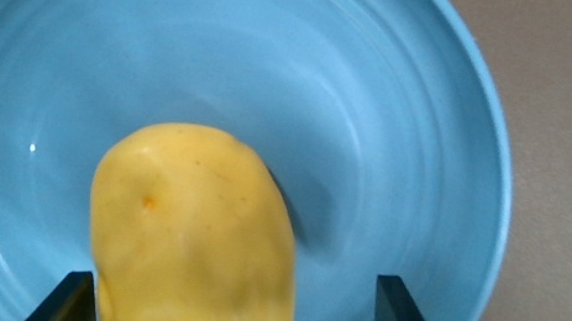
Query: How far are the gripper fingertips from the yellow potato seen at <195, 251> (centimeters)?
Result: 4.7
